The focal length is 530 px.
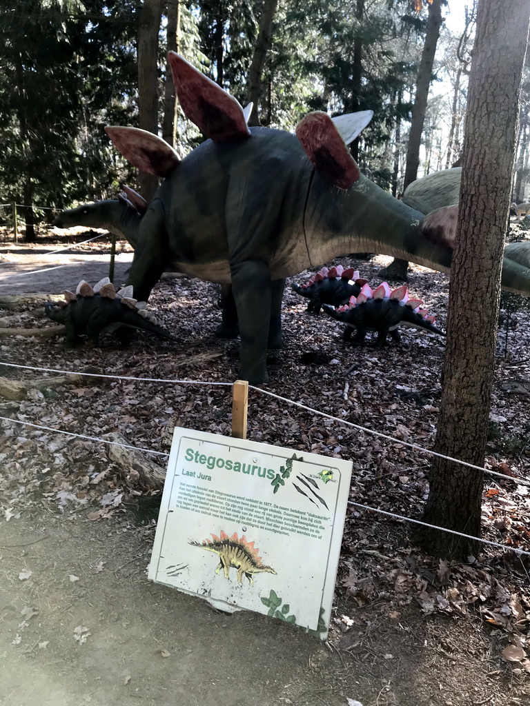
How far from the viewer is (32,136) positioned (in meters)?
15.2

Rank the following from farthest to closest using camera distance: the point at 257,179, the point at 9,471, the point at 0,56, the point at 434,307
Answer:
the point at 0,56 → the point at 434,307 → the point at 257,179 → the point at 9,471

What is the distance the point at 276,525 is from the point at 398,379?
3.45 meters

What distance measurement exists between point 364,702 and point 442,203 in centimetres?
315

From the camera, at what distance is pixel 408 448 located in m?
4.06

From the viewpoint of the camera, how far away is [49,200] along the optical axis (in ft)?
54.1

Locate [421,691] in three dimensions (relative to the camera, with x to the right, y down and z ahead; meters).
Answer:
(0.67, 1.45, 2.29)

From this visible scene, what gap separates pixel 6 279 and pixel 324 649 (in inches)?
378

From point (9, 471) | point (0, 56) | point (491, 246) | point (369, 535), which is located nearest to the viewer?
point (491, 246)

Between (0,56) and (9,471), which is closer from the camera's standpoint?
(9,471)

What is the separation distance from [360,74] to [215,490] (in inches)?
564

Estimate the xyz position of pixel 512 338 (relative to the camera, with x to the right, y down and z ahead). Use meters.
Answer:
(3.37, -0.19, 7.29)

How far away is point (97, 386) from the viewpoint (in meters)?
5.18

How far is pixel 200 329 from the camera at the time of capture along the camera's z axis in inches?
284

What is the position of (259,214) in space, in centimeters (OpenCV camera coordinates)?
(-5, -118, 454)

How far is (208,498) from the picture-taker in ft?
8.13

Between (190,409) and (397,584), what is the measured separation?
241 centimetres

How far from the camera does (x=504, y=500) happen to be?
11.4ft

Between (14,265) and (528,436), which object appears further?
(14,265)

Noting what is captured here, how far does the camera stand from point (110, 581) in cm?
287

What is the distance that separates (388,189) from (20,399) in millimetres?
13886

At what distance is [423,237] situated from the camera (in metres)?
3.85

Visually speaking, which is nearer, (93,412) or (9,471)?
(9,471)
